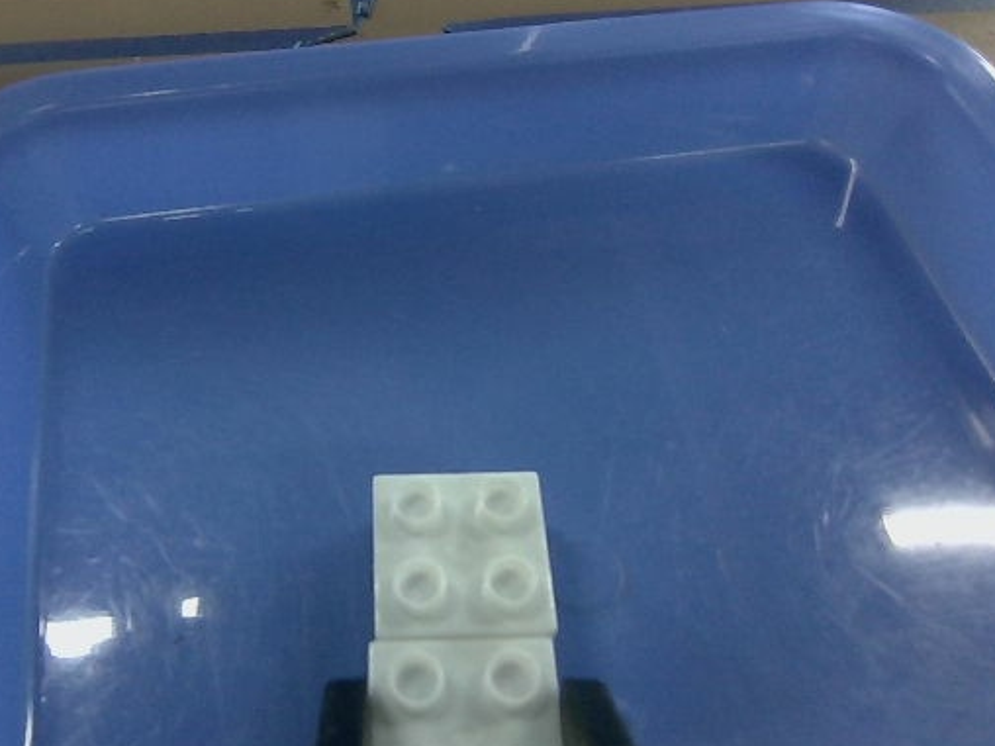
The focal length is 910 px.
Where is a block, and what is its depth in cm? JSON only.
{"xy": [461, 560], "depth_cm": 16.7}
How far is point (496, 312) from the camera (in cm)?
22.4
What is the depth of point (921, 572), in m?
0.19
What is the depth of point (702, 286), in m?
0.23
